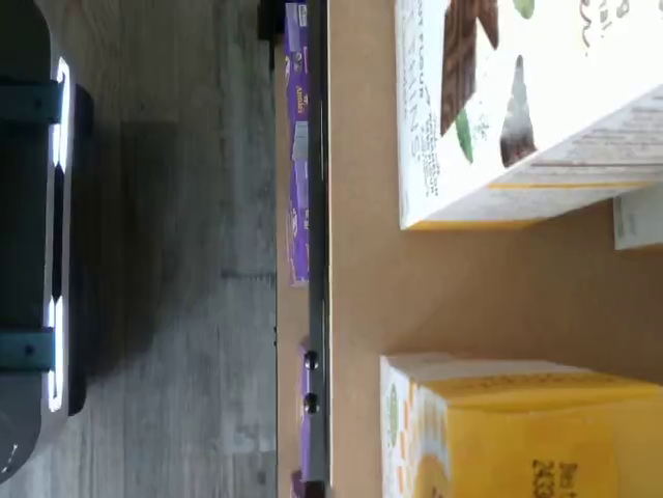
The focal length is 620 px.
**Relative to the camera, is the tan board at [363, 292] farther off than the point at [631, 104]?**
yes

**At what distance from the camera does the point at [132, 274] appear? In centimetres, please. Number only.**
94.9

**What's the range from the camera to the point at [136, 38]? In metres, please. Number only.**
0.986

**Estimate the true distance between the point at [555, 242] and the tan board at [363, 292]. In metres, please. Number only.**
0.086

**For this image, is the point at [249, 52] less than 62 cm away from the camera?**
no

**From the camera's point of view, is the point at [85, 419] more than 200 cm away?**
no

